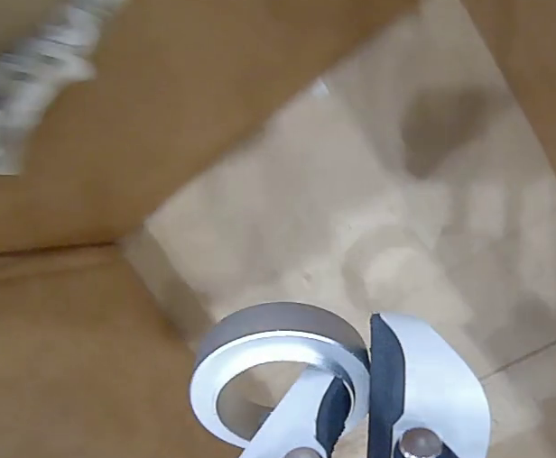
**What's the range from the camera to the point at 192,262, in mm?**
273 mm.

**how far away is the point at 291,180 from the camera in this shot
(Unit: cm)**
25 cm.

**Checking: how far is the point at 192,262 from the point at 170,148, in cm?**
8 cm.

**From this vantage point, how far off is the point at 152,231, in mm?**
281 mm.

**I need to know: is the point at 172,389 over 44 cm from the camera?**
No.

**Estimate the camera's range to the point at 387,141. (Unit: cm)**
23 cm.

